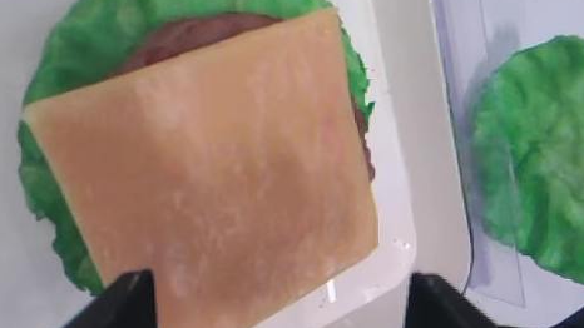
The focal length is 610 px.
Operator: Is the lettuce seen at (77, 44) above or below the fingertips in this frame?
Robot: above
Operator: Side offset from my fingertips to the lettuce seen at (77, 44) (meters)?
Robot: left by 0.057 meters
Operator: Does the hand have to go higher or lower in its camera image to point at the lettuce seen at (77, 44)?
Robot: up
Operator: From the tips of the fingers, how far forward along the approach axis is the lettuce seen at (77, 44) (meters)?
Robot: about 0.070 meters
